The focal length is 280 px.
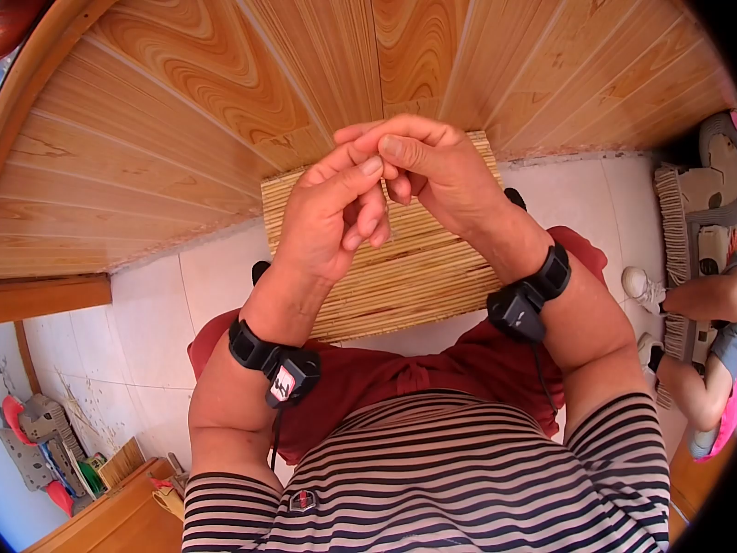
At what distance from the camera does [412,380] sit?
40.3 cm

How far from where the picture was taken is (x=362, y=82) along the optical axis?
26.8 cm

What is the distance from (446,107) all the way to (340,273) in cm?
31.7

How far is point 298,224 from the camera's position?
0.631 ft

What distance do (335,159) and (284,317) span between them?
0.133m

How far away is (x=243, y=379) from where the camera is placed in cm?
24.0

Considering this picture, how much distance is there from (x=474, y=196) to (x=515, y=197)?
611 millimetres

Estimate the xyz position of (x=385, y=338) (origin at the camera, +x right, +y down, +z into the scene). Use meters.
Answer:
(0.046, 0.165, 0.741)

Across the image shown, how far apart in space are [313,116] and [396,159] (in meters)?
0.207

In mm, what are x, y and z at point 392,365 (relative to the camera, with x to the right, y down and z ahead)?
(41, 144, 445)

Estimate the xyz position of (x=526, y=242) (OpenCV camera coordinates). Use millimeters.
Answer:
(129, -26, 203)

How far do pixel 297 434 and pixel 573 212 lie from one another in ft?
3.027

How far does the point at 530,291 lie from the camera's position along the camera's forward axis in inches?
8.71

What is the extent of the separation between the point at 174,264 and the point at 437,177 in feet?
3.123

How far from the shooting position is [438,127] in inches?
7.31

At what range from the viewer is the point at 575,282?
211 millimetres

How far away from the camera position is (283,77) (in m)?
0.225

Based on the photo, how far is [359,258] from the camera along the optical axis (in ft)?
1.582
